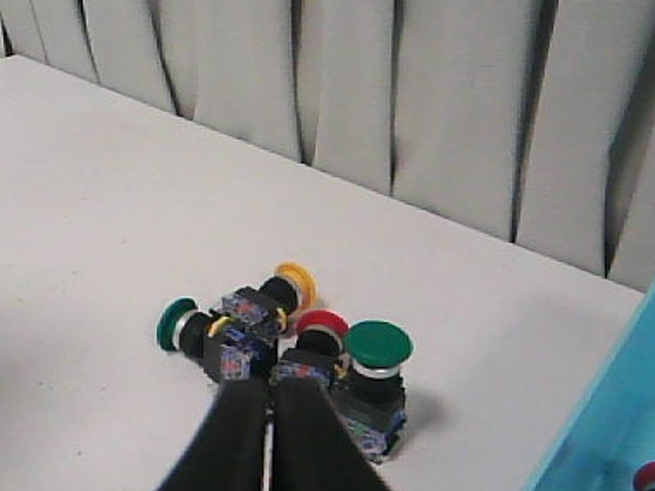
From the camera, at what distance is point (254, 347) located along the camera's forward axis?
0.525 m

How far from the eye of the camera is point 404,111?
73.4cm

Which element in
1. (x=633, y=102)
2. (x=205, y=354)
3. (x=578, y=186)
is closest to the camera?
(x=205, y=354)

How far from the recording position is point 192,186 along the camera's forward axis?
77.2cm

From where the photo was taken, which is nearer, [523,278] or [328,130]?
[523,278]

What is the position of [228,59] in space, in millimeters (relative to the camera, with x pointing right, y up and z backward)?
(-97, 181, -820)

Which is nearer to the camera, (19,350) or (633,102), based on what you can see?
(19,350)

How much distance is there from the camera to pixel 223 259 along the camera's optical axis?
2.215ft

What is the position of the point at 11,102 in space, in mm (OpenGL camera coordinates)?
(-343, 155, -901)

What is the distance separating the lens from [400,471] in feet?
1.633

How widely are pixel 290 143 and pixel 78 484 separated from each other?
0.437 metres

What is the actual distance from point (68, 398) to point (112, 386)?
2.9cm

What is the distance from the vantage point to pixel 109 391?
0.535 meters

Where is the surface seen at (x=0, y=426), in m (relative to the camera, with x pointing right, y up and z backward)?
(-0.197, -0.109, -0.502)

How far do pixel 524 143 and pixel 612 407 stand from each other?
0.870ft

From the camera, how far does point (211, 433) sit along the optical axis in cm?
9.6

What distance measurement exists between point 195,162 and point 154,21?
17.4 cm

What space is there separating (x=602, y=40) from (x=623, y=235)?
5.95 inches

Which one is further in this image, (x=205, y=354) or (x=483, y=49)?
(x=483, y=49)

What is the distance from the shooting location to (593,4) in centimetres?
57.7

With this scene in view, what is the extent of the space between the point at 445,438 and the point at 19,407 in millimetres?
262

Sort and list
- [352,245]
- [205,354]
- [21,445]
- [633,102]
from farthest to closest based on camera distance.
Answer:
[352,245] → [633,102] → [205,354] → [21,445]

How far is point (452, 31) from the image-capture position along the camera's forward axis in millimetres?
653
